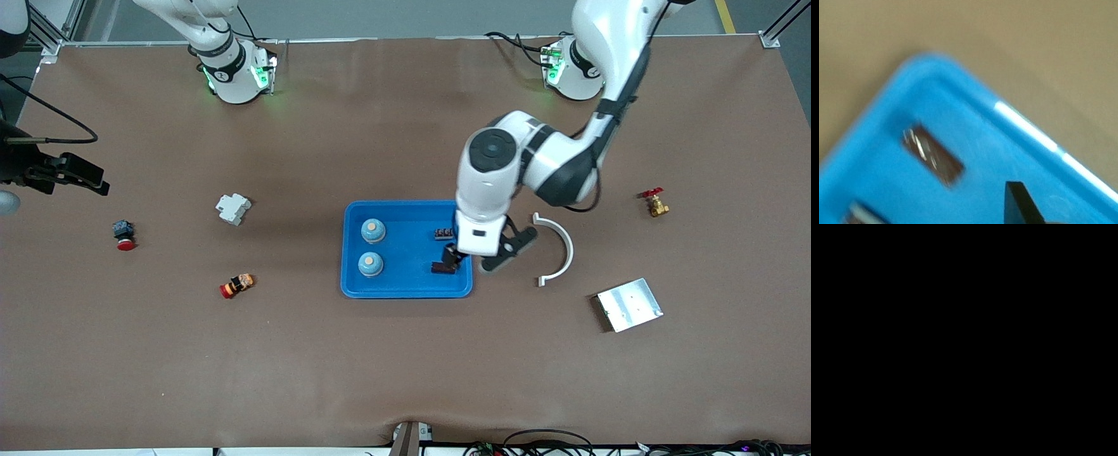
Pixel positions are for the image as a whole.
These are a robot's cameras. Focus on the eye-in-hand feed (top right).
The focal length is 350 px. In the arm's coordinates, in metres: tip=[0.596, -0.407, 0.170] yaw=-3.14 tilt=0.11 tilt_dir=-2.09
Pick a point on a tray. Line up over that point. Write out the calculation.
Tray: pixel (984, 163)
Going straight down, the gripper lands at: (904, 138)
Gap right in the picture ≈ 0.079 m
Gap up in the picture ≈ -0.030 m
Picture right, in the arm's axes = (cos(yaw), sin(yaw)) = (cos(-3.14), sin(-3.14)) = (-1.000, -0.002)
Picture up, in the arm's axes = (-sin(yaw), cos(yaw)) = (0.002, -1.000)
Move = gap right · picture right + gap up · picture up = 0.079 · (-1.000, -0.002) + (-0.030) · (0.002, -1.000) = (-0.079, 0.030) m
Target = tip + move = (0.596, -0.407) + (-0.079, 0.030) = (0.517, -0.377) m
Length of the move = √((-0.079)² + 0.030²) = 0.085 m
Lined up before the move (within 0.02 m)? 0.085 ≥ 0.02, so no
